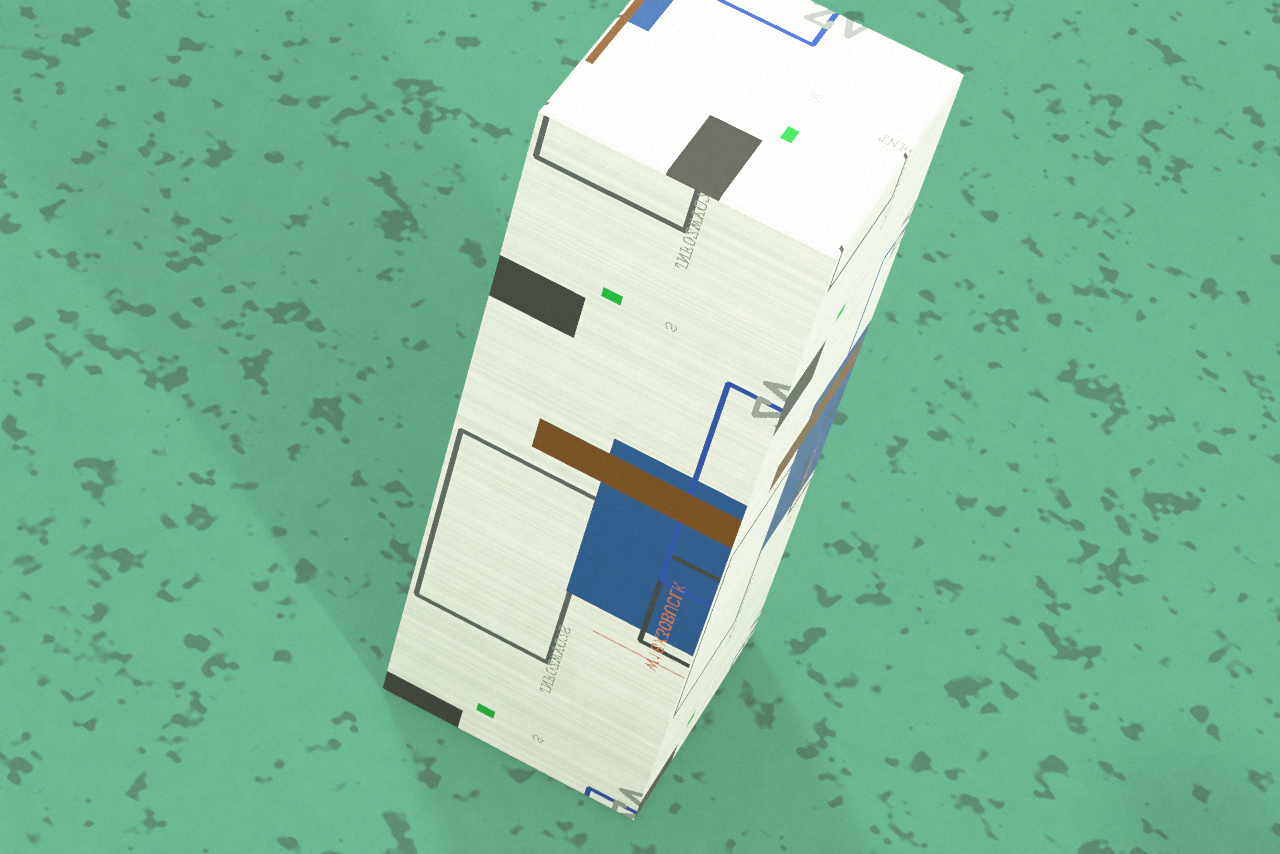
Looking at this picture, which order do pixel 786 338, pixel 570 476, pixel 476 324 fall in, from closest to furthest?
pixel 786 338
pixel 570 476
pixel 476 324

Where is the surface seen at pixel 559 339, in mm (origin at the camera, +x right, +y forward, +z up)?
(-17, 789, 19)

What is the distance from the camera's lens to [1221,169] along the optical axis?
108.8cm

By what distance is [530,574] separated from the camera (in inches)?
32.97

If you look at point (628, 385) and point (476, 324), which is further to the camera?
point (476, 324)

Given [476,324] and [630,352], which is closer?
[630,352]

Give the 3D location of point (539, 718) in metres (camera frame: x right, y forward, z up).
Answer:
(-0.023, 0.866, -0.068)

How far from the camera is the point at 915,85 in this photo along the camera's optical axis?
2.570 ft

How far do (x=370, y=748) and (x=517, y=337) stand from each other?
0.421 feet

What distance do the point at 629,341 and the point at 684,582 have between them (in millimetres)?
65

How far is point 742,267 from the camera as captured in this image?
2.473ft

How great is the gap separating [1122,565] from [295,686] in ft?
0.743

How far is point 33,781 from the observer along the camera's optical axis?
844 mm

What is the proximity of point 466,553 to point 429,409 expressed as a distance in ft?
0.376

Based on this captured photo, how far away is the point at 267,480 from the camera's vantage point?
92.2cm

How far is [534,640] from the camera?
850 millimetres

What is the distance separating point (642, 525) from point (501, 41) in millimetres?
280

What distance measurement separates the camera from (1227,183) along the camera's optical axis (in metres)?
1.084

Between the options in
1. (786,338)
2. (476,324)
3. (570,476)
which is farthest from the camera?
(476,324)

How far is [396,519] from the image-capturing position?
92.3 centimetres

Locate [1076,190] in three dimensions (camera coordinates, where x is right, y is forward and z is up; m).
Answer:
(0.125, 1.067, 0.068)

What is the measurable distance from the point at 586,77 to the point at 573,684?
16.0 cm
